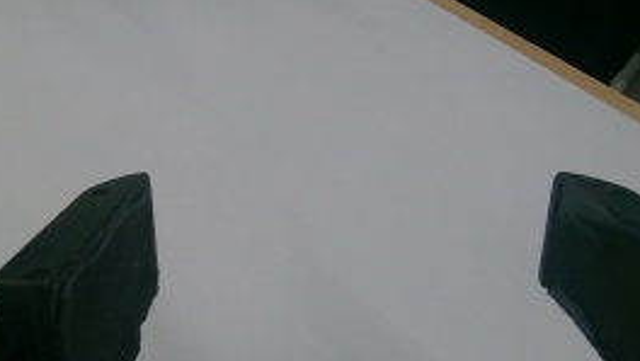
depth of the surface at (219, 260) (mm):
200
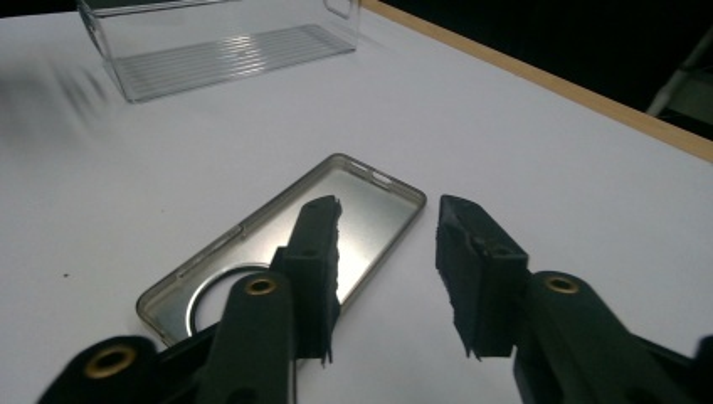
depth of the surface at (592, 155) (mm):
314
